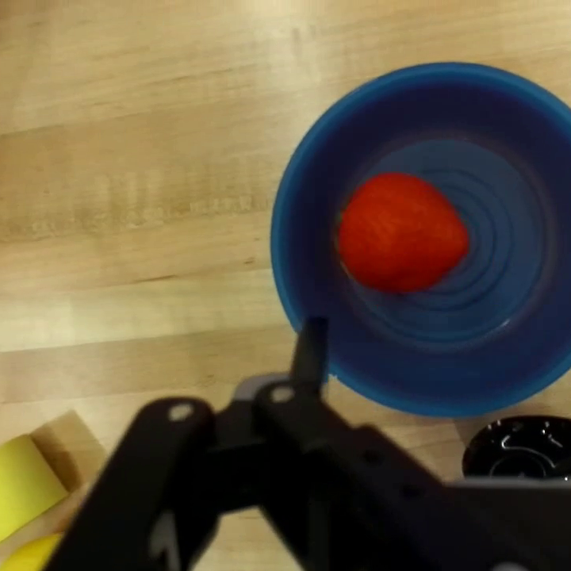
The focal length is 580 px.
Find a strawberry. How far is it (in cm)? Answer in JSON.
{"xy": [402, 232], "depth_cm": 21.2}
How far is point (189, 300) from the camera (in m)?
0.282
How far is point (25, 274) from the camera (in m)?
0.292
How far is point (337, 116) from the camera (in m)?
0.206
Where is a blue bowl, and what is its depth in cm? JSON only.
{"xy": [448, 351], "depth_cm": 24.3}
